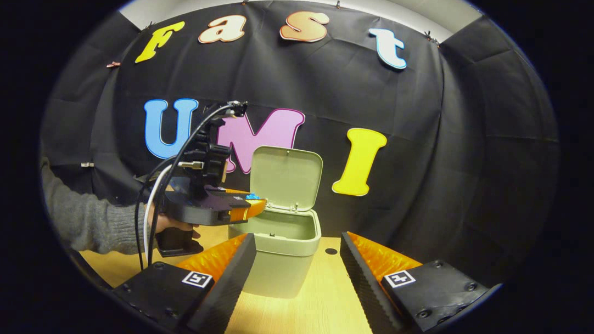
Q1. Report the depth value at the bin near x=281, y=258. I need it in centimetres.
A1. ~32.1 cm.

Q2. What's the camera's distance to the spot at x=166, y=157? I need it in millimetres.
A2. ~620 mm.

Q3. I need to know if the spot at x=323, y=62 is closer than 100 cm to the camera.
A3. Yes.

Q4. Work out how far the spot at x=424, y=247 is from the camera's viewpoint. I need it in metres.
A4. ~0.556 m.

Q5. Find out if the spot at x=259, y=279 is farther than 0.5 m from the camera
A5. No.

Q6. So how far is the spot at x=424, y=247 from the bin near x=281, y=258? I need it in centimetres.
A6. ~67.7 cm.

